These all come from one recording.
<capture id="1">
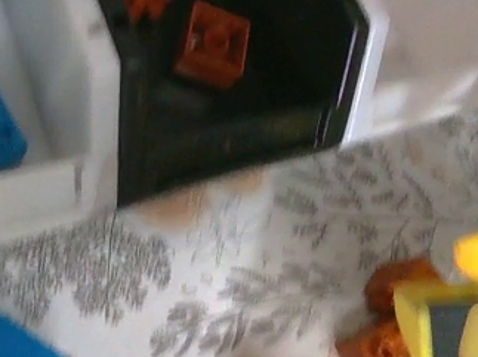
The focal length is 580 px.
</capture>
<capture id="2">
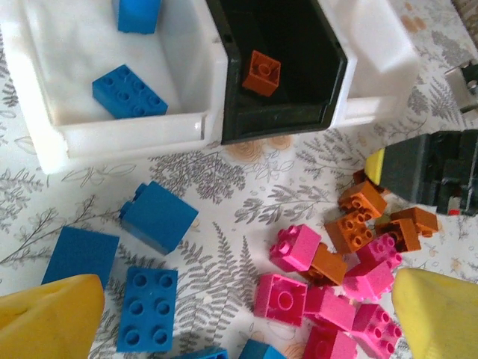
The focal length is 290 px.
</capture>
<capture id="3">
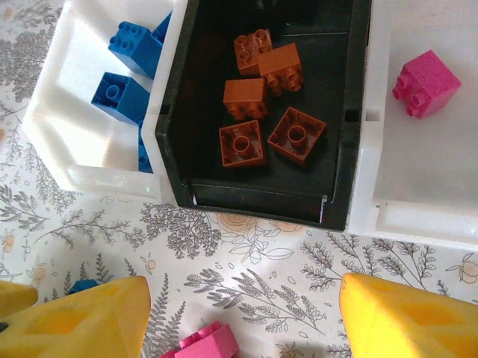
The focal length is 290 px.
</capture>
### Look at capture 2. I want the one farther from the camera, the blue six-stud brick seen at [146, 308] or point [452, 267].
The farther one is point [452, 267].

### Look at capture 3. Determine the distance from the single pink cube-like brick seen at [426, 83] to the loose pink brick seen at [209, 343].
0.220m or so.

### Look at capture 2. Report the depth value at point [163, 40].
It's roughly 0.263m from the lens.

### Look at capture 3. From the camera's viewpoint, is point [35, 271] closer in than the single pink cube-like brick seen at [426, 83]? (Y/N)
N

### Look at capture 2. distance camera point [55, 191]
It's roughly 0.197m from the lens.

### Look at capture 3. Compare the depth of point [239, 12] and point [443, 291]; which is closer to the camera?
It looks like point [443, 291] is nearer.

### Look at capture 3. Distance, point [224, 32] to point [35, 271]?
About 0.288m apart.

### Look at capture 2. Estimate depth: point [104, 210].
0.206m from the camera.

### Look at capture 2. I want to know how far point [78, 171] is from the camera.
Looks like 0.208m.

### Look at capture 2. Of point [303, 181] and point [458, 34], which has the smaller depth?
It's point [303, 181].

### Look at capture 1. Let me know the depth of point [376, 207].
Approximately 0.330m.

